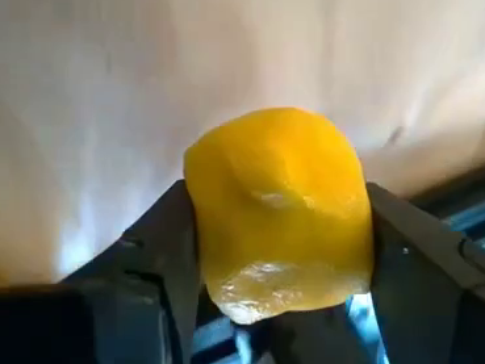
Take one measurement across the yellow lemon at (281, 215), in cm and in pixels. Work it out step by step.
Physical span ≈ 4.3 cm
Edge pixels: (263, 109), (297, 310)
Span in pixels = sqrt((297 - 263)^2 + (310 - 109)^2) = 204 px
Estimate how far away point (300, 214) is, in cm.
8.1
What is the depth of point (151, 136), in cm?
13.6
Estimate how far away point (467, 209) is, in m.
0.245
